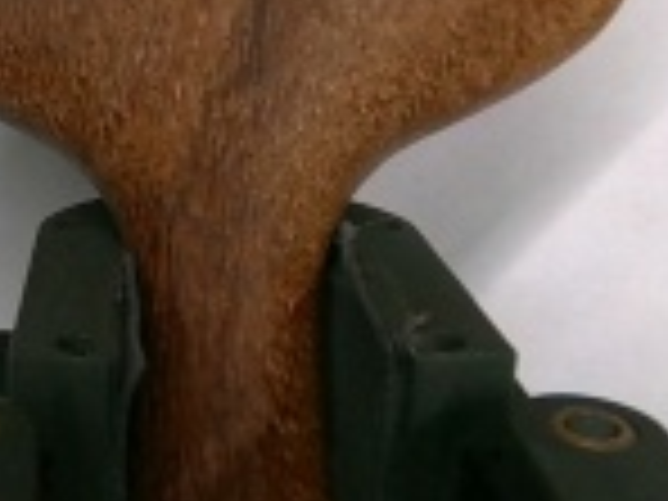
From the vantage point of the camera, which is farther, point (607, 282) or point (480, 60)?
point (607, 282)

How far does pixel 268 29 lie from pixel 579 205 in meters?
0.062

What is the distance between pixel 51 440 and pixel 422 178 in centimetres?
6.9

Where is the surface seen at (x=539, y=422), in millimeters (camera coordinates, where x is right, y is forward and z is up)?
(15, 77, -13)

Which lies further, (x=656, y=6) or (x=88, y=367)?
(x=656, y=6)

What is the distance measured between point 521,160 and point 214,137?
5.9 cm

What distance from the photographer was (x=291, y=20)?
0.273 feet

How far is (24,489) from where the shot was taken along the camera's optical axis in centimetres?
6.3

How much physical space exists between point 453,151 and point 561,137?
1.4 centimetres

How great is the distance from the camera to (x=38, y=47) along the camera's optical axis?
80 millimetres

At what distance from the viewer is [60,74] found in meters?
0.080

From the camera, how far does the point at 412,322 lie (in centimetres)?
8.0

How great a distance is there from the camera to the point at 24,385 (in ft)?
0.235

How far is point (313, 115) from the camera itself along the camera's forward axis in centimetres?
8.5

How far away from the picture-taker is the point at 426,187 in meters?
0.129

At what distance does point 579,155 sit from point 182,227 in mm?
66

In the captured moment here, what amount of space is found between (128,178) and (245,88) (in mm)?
13

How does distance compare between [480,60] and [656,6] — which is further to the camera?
[656,6]

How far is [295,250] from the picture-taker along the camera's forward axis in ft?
0.285

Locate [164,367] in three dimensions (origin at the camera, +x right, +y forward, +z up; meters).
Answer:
(-0.015, 0.086, -0.010)

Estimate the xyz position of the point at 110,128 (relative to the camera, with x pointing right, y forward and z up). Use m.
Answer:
(-0.019, 0.082, 0.010)
